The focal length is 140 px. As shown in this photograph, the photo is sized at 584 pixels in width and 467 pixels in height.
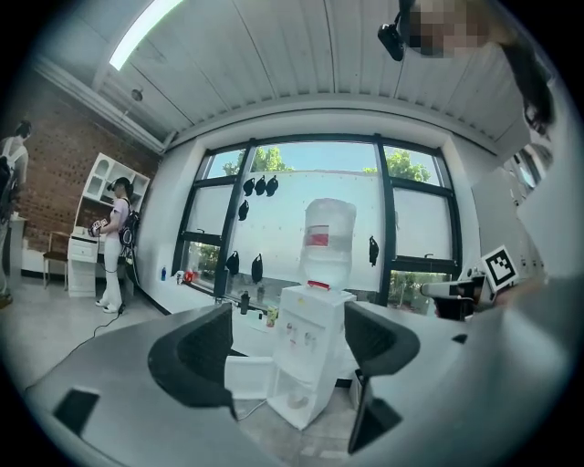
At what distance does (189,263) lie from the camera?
1771 mm

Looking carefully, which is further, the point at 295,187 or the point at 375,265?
the point at 295,187

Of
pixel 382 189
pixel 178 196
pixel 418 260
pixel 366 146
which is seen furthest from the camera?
pixel 178 196

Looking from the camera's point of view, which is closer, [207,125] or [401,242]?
[401,242]

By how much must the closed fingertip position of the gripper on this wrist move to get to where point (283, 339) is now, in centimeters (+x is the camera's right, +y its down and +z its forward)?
(-4.7, 48.8, 50.1)

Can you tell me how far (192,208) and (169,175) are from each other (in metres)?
0.823

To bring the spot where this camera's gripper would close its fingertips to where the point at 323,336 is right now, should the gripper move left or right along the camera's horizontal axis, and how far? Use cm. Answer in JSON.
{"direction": "right", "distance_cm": 12.3}

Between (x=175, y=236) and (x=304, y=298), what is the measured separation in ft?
7.078

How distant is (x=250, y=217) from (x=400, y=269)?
165.9 centimetres

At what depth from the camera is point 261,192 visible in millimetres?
1596

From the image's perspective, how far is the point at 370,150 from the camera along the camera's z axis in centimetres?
141.7

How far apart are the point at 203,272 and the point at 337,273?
181.0 centimetres

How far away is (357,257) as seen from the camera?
4.022 feet

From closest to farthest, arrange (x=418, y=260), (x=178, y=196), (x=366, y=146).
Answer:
1. (x=418, y=260)
2. (x=366, y=146)
3. (x=178, y=196)

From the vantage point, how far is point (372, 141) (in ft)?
4.516

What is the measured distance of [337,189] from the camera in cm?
140.3

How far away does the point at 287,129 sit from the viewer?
1566 millimetres

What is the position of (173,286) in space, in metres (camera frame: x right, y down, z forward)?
(-1.530, 0.673, 1.414)

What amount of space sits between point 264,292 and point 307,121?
2.068 metres

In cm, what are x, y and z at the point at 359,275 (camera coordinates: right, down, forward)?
(65.0, 38.1, 118.7)

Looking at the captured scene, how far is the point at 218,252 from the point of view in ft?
5.412

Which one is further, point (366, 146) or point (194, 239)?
point (194, 239)

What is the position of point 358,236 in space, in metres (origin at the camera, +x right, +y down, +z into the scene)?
(0.656, 0.011, 1.261)

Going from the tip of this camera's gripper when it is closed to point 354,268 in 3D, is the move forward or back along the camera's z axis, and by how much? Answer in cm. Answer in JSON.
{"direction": "forward", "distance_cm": 110.3}

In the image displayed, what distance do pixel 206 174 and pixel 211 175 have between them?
5.18 inches

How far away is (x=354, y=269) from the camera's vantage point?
1212 mm

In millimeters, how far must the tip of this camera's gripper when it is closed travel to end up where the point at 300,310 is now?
537
